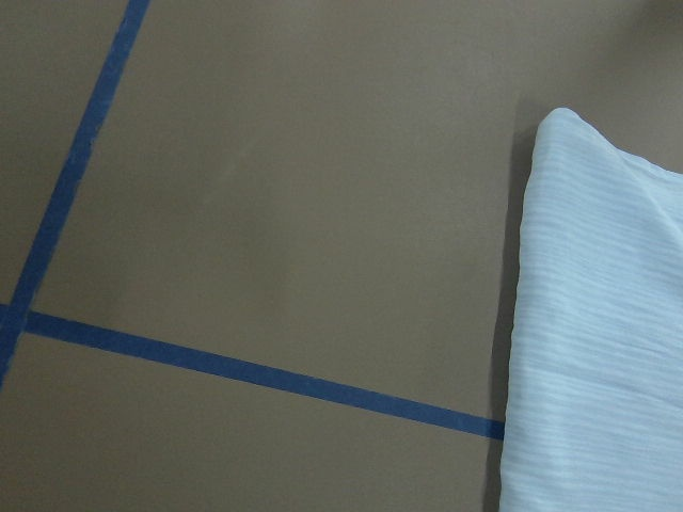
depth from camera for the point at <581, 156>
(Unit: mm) I'd say 315 mm.
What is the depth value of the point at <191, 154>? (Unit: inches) Close to 10.2 in.
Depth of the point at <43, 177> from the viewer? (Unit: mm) 238 mm, roughly.
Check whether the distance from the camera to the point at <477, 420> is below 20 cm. no
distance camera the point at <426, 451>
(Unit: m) That's 0.267 m.
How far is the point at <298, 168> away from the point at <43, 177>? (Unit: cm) approx 12.5 cm
